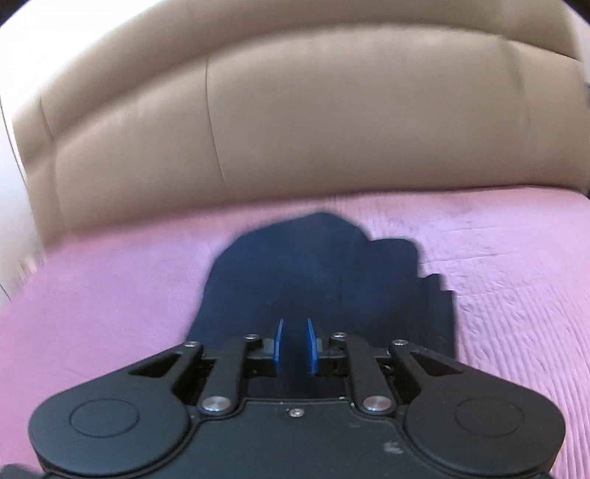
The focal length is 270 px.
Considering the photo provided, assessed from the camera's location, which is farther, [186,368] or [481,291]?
[481,291]

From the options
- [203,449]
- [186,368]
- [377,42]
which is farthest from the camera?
[377,42]

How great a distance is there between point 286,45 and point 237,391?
45.5cm

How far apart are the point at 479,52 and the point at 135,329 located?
2.223 ft

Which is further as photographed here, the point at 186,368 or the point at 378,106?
the point at 378,106

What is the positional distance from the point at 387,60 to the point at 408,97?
0.068 meters

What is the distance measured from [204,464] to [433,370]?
0.224ft

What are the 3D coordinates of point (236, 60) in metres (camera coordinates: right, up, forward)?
(-0.104, 0.321, 0.358)

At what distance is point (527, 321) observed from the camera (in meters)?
0.220

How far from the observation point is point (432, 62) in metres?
0.305

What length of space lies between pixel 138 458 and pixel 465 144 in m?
0.515

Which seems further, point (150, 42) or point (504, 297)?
point (150, 42)

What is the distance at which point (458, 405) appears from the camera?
0.048 m

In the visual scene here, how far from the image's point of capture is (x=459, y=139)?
0.372 m

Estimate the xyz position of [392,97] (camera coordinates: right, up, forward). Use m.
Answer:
(0.142, 0.244, 0.353)

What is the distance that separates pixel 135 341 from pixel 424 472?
380 millimetres

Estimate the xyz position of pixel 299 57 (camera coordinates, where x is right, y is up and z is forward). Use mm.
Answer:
(0, 303, 339)

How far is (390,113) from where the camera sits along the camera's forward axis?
370 mm

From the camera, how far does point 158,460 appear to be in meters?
0.034

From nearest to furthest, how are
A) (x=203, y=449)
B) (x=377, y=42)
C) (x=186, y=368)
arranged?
1. (x=203, y=449)
2. (x=186, y=368)
3. (x=377, y=42)

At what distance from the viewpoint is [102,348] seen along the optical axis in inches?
12.02

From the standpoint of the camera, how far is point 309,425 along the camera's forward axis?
4.8cm

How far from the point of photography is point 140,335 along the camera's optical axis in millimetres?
320
